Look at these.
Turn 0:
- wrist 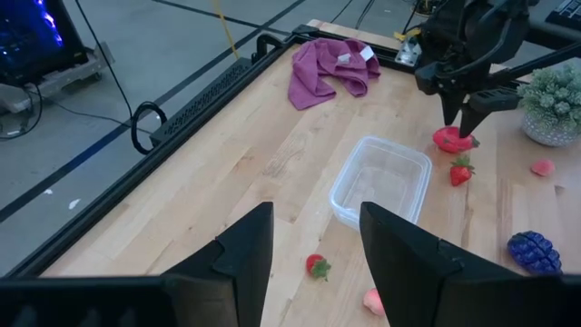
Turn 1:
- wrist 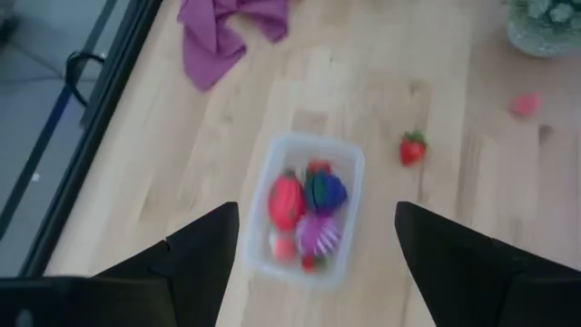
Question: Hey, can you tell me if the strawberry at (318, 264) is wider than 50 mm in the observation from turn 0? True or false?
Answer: false

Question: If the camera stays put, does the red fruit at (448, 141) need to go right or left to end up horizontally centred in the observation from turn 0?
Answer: left

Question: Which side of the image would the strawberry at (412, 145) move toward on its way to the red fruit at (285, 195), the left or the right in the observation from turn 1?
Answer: left

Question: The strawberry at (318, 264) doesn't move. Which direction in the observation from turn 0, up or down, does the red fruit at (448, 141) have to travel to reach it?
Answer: down

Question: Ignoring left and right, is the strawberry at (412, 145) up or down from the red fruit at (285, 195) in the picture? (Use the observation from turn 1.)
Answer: up

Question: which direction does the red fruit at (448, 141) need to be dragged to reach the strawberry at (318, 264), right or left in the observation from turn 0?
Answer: left

